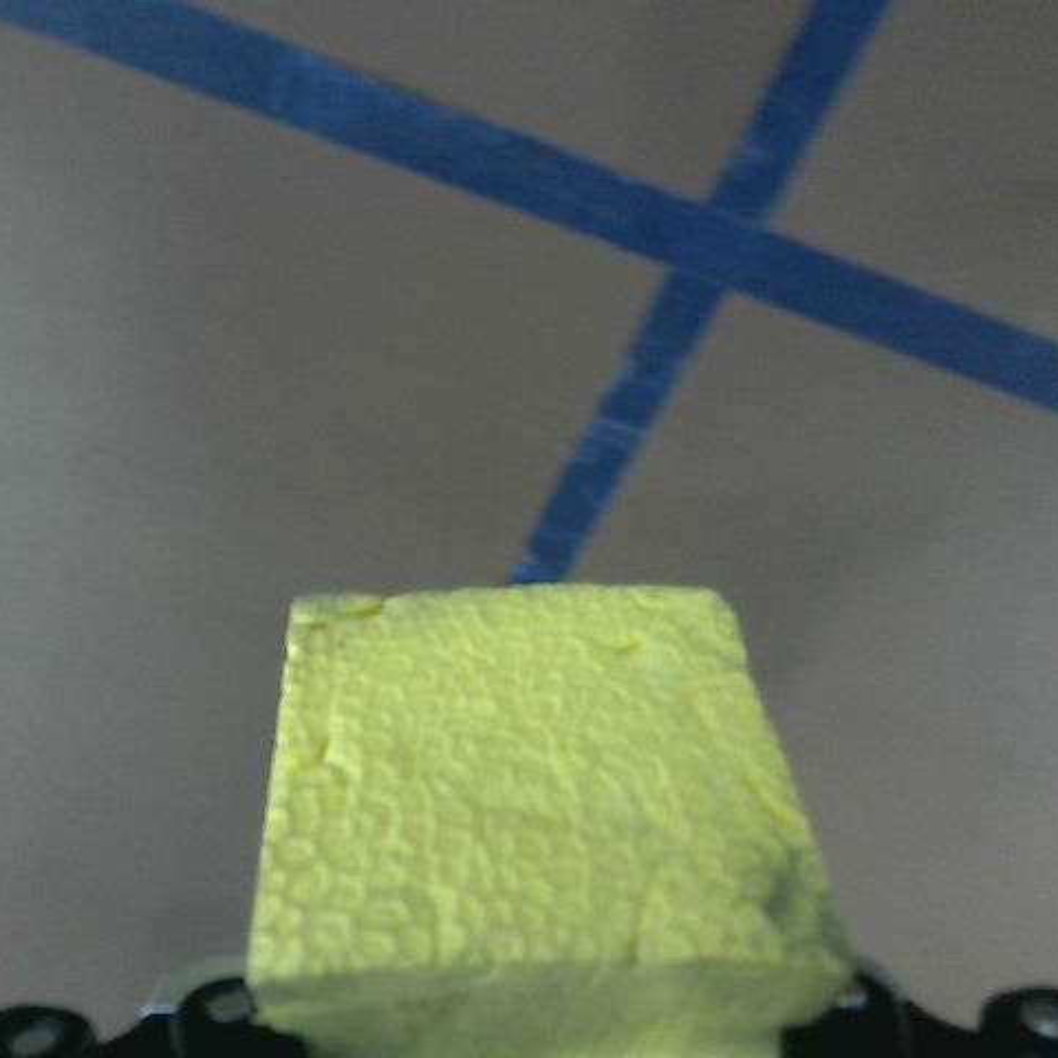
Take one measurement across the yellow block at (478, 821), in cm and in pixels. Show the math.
Actual size ≈ 5.9 cm
Edge pixels: (265, 821), (807, 821)
Size in the image = 807 - 265 = 542 px
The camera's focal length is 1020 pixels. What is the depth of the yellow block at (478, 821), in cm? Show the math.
Distance from the camera = focal length * actual size / size in the image = 1020 * 5.9 / 542 = 11.1 cm
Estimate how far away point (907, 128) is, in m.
0.141
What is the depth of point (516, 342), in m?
0.156
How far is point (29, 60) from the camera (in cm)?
13.3
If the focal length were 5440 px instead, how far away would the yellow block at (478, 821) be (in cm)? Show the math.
Distance from the camera = focal length * actual size / size in the image = 5440 * 5.9 / 542 = 59.2 cm
